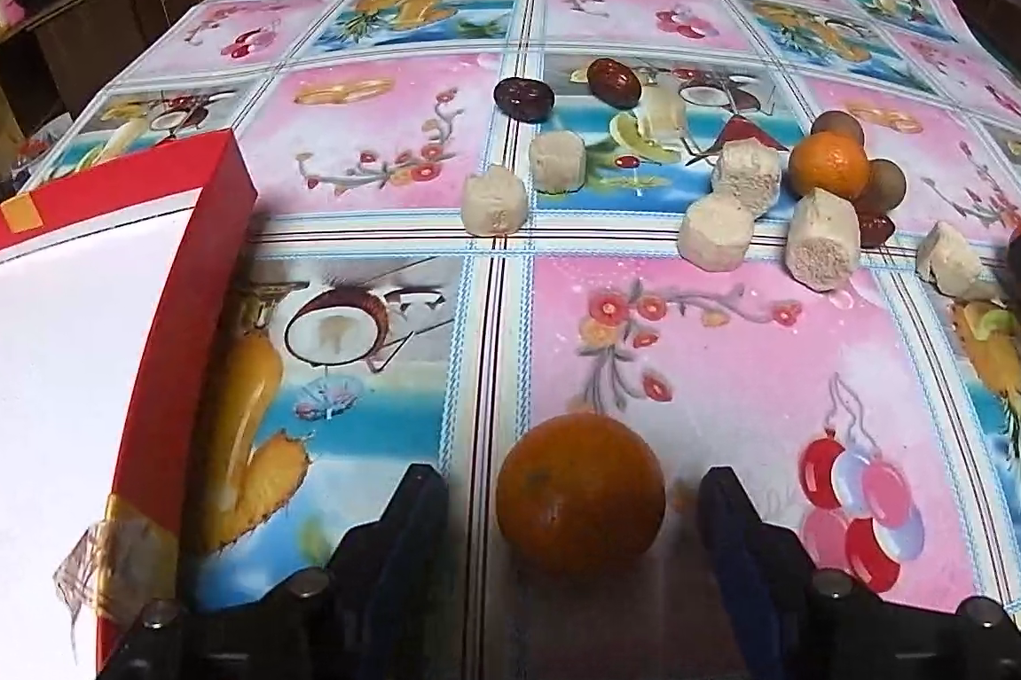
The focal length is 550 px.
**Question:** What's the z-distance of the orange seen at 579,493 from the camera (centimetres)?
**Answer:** 10 cm

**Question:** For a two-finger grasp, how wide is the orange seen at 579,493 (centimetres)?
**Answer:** 3 cm

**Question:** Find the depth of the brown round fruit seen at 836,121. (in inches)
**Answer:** 8 in

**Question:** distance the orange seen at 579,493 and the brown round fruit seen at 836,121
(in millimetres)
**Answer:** 197 mm

